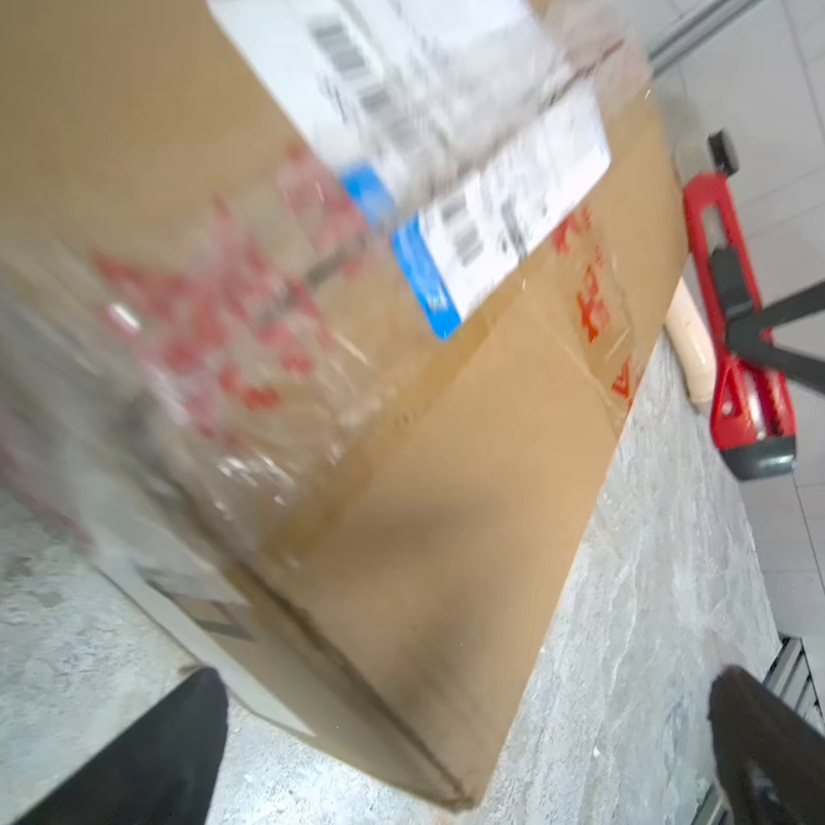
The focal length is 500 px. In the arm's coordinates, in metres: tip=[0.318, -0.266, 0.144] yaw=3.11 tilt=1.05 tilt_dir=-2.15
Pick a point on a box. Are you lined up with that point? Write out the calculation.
Box: at (45, 151)
Spot straight below the gripper: (446, 694)
Gap right in the picture ≈ -0.077 m
Gap up in the picture ≈ 0.066 m
Picture right, in the arm's axes = (cos(yaw), sin(yaw)) = (cos(3.11), sin(3.11)) = (-1.000, 0.032)
Picture up, in the arm's axes = (-sin(yaw), cos(yaw)) = (-0.032, -1.000)
Move = gap right · picture right + gap up · picture up = -0.077 · (-1.000, 0.032) + 0.066 · (-0.032, -1.000) = (0.075, -0.068) m
New position = tip + move = (0.318, -0.266) + (0.075, -0.068) = (0.393, -0.334) m
Length of the move = √(0.075² + (-0.068)²) = 0.101 m
Lined up (within 0.02 m)? 0.101 ≥ 0.02, so no
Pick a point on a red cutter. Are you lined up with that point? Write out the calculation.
Red cutter: at (752, 416)
Spot straight below the gripper: (446, 694)
Gap right in the picture ≈ 0.203 m
Gap up in the picture ≈ 0.100 m
Picture right, in the arm's axes = (cos(yaw), sin(yaw)) = (cos(3.11), sin(3.11)) = (-1.000, 0.032)
Picture up, in the arm's axes = (-sin(yaw), cos(yaw)) = (-0.032, -1.000)
Move = gap right · picture right + gap up · picture up = 0.203 · (-1.000, 0.032) + 0.100 · (-0.032, -1.000) = (-0.206, -0.094) m
New position = tip + move = (0.318, -0.266) + (-0.206, -0.094) = (0.112, -0.360) m
Length of the move = √((-0.206)² + (-0.094)²) = 0.226 m
Lined up (within 0.02 m)? 0.226 ≥ 0.02, so no
